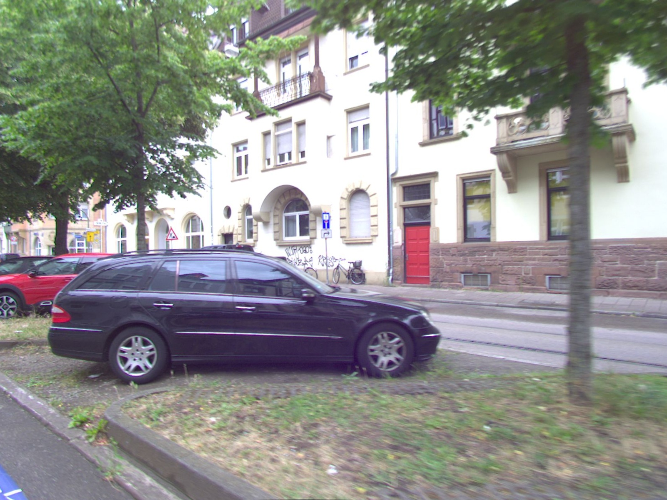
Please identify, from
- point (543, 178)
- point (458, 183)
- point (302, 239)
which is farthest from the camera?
point (302, 239)

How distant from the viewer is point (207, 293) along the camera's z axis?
4.76 metres

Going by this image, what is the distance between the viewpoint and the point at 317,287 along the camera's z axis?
4799 mm

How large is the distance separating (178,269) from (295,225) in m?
16.3

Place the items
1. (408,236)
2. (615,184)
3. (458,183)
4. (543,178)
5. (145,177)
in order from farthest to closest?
(408,236) → (458,183) → (543,178) → (615,184) → (145,177)

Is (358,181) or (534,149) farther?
(358,181)

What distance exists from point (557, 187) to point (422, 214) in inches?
223

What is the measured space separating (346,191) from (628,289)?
34.0ft

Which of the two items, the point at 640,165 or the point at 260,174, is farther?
the point at 260,174

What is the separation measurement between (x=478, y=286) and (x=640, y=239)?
4627mm

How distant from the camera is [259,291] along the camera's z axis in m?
4.64

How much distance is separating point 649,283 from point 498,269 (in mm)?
3895

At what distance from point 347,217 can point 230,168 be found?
868 centimetres

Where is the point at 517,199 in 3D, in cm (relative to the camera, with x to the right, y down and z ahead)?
(597, -160, 1391)

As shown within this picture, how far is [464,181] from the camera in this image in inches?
599

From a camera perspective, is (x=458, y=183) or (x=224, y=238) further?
(x=224, y=238)

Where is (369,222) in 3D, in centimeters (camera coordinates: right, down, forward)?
(148, -115, 1773)

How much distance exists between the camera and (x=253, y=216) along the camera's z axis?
21.0 meters

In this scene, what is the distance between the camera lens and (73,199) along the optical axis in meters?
14.7

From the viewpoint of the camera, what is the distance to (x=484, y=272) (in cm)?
1462

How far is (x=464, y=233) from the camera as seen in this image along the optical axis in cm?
1518

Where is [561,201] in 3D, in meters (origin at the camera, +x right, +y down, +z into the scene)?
(7.17, -1.49, 13.55)

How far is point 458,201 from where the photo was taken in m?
15.1
